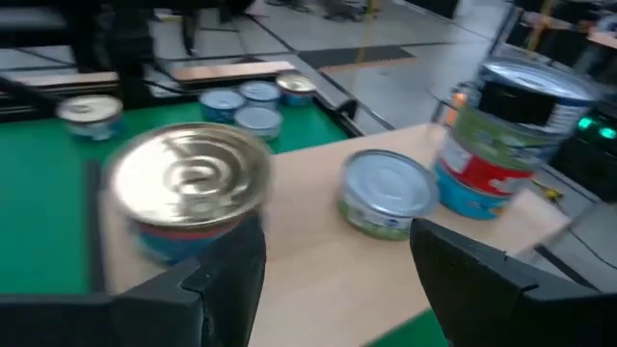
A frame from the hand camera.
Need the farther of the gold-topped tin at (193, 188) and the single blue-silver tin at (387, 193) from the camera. the single blue-silver tin
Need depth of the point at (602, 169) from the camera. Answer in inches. 83.7 in
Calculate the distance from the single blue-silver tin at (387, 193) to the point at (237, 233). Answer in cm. 18.8 cm
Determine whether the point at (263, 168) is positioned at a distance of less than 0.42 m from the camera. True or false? true
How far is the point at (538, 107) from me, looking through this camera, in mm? 220 mm
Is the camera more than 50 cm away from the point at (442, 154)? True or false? false
